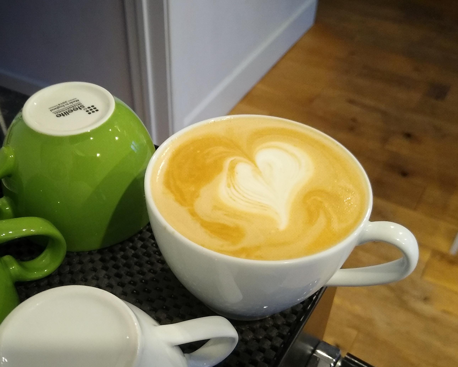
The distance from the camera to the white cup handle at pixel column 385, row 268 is 32 cm.
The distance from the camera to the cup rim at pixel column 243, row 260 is 27 cm.
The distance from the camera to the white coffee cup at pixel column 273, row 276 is 28 cm.
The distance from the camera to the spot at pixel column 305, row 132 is 35 cm.
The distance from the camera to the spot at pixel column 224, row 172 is 33 cm.
